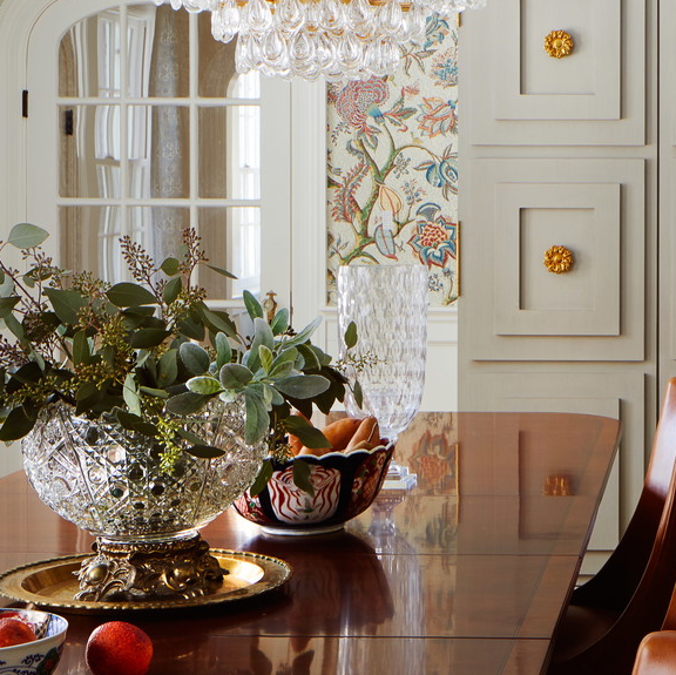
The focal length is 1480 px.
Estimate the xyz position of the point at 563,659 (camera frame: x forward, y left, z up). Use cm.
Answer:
(241, -36, -51)

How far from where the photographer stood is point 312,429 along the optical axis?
1.92m

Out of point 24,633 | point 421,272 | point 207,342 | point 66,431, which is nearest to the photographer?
point 24,633

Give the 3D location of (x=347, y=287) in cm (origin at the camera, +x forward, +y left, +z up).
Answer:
(246, -2, 8)

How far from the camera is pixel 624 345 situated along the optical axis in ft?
15.2

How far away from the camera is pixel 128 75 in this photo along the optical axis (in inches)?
202

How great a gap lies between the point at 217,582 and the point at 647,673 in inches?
28.0

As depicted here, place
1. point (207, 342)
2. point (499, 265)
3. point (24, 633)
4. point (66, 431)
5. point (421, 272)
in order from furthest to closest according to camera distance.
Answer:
1. point (499, 265)
2. point (421, 272)
3. point (207, 342)
4. point (66, 431)
5. point (24, 633)

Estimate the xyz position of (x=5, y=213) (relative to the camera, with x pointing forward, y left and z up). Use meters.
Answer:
(5.14, 1.17, 0.44)

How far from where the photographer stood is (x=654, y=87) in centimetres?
459

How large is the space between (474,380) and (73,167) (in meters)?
1.62

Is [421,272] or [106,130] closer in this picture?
[421,272]

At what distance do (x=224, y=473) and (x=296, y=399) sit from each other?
0.13 metres

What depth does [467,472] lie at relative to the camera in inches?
106

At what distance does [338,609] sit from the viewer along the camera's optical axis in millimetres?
1740

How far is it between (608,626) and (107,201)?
9.85 feet

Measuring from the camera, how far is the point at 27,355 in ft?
5.48

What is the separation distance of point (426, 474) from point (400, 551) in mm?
608

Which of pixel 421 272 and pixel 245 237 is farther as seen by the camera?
pixel 245 237

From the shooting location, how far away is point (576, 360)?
4.64 m

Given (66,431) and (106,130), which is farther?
(106,130)

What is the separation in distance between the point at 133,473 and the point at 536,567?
0.58 meters

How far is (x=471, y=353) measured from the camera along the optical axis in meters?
4.64
